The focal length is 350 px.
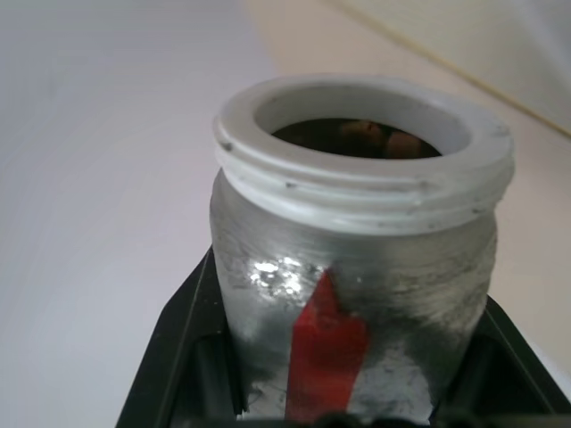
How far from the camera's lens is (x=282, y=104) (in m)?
0.064

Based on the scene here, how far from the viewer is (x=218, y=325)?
60 mm

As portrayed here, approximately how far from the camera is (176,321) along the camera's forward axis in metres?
0.061

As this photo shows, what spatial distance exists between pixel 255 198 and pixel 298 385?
1.25 inches

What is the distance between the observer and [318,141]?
0.069 meters

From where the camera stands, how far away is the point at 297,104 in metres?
0.065

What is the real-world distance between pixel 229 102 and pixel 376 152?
2.9cm

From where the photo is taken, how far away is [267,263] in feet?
0.178

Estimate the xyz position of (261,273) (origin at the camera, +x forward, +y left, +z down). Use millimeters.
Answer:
(55, 4, 9)

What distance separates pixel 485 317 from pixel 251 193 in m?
0.049

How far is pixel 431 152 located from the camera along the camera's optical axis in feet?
0.207

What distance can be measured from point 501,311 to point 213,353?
5.5cm

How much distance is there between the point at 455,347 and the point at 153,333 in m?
0.051

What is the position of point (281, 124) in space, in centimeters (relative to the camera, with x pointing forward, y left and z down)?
(6.6, 0.1, -1.7)

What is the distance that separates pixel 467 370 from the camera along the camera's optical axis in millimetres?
64

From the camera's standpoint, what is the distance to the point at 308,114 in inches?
2.61

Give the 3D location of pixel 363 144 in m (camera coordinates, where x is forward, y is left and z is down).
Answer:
(0.068, -0.015, -0.014)

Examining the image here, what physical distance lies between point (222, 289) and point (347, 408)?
0.097 ft
